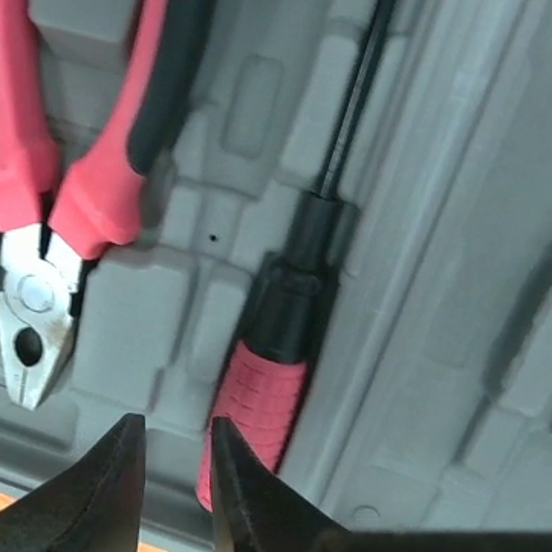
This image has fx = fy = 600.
If the pliers at <92, 216> were picked up and set down at the screwdriver at <265, 376>, it would have traveled across the image to the right.
Horizontal move in the image needed to bring the moulded grey case at <503, 384> to the screwdriver at <265, 376>: left.
Sliding the screwdriver at <265, 376> over to the pliers at <92, 216> would move it in the image in this vertical direction: up.
Along the image's vertical axis, the moulded grey case at <503, 384> is displaced from the pliers at <92, 216> in this direction: down.
